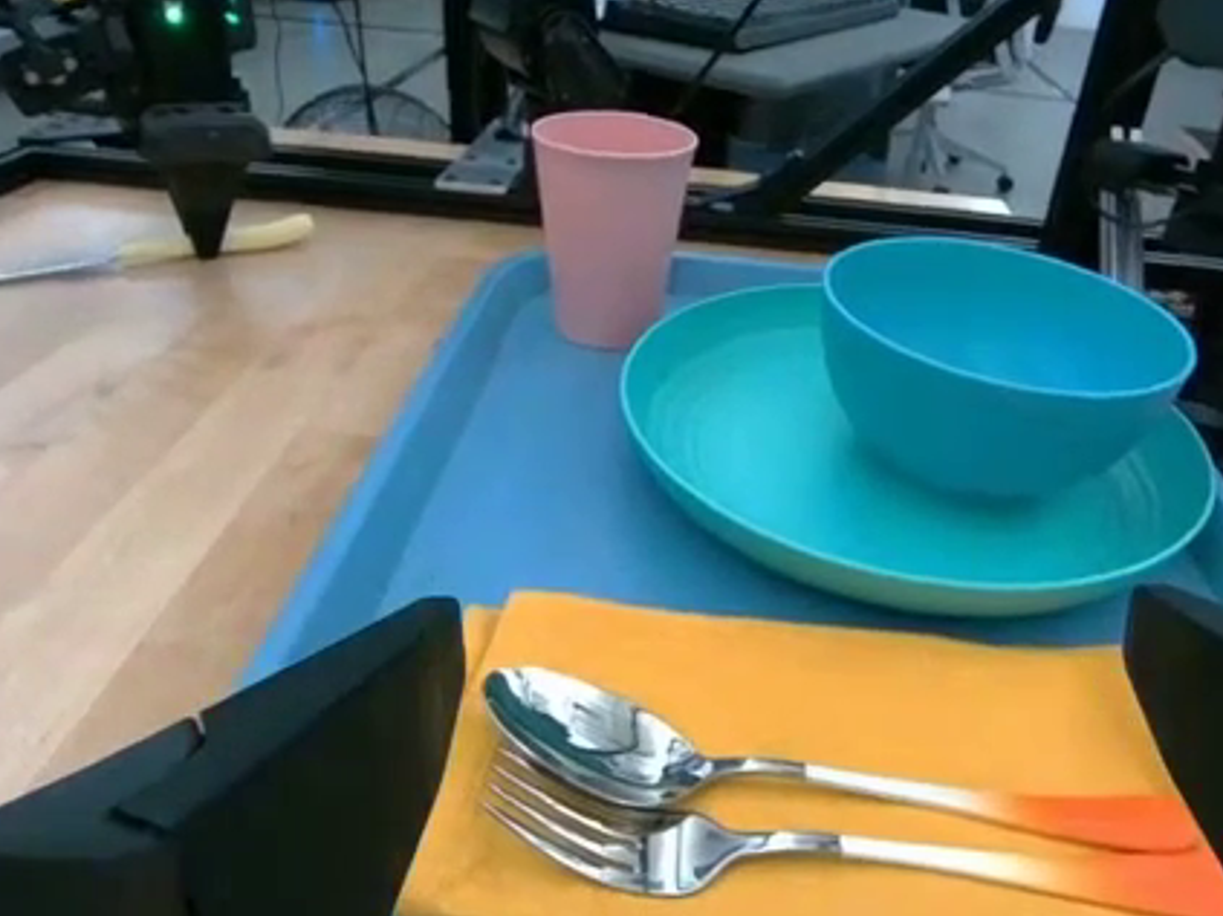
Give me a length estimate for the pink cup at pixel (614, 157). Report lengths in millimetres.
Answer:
It comes to about 128 millimetres.
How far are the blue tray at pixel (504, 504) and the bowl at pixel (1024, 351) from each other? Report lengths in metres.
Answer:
Somewhere around 0.257 metres.
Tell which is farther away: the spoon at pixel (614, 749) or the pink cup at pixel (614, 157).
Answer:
The pink cup is further.
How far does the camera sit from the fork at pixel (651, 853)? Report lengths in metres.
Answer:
Roughly 0.248 metres from the viewpoint.
